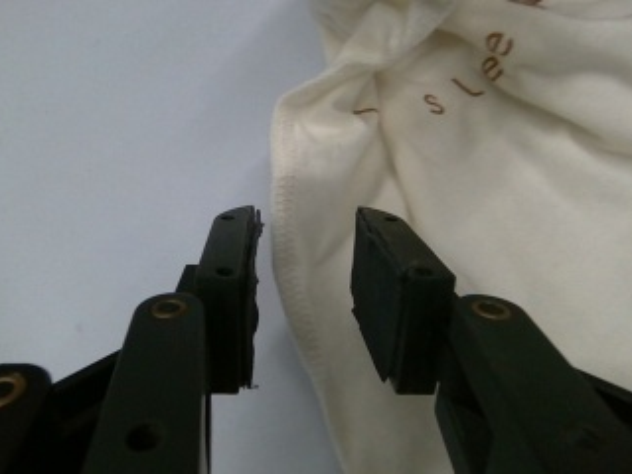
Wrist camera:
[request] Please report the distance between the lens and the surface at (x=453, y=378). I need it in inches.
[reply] approx. 2.9 inches
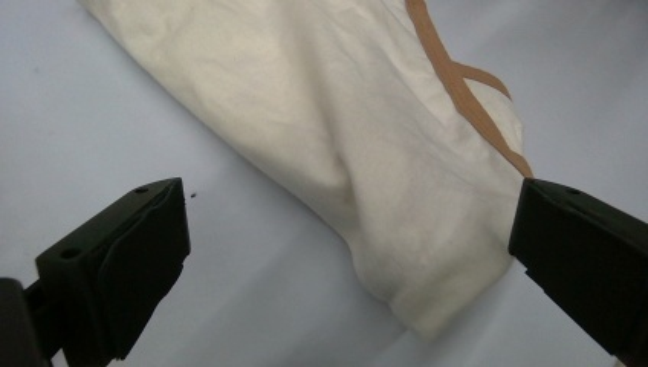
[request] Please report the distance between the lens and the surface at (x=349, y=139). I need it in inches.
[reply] approx. 4.2 inches
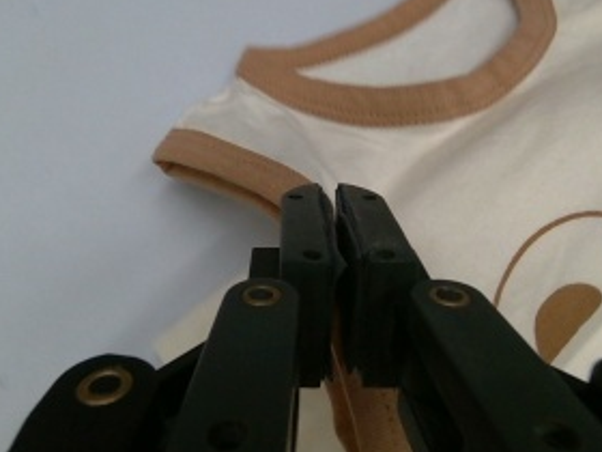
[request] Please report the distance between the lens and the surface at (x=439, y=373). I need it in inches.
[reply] approx. 2.5 inches
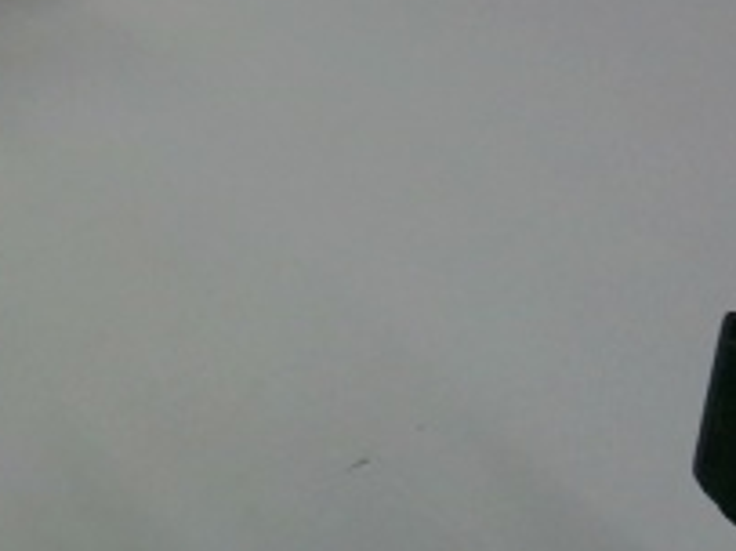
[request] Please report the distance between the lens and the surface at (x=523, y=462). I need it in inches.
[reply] approx. 7.6 inches
